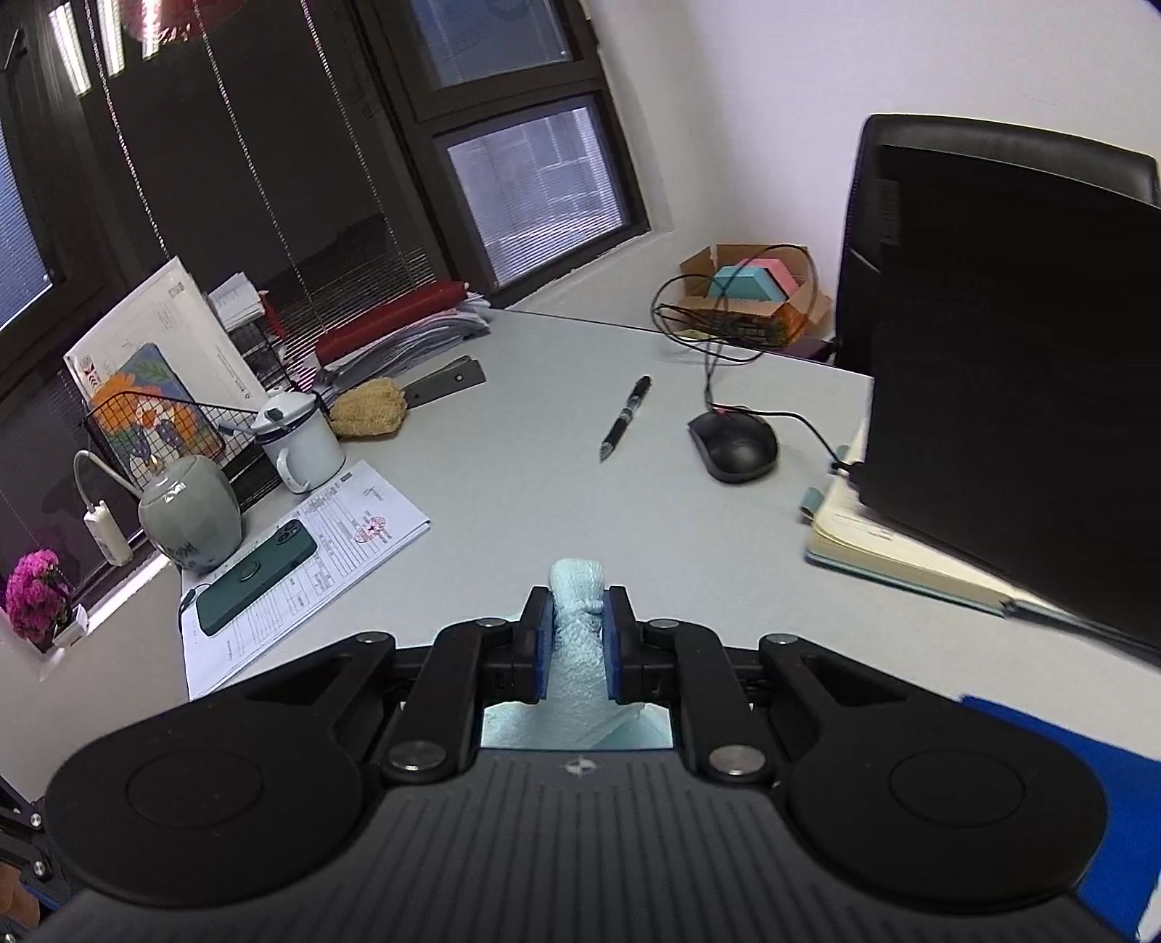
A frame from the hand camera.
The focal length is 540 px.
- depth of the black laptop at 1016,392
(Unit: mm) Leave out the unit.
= 192
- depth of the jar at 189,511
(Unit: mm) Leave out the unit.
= 503
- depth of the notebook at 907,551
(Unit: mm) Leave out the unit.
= 282
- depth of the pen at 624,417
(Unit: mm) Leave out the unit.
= 530
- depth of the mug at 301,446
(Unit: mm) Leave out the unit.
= 602
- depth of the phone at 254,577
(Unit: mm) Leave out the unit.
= 491
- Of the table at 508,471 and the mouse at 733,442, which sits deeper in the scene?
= table
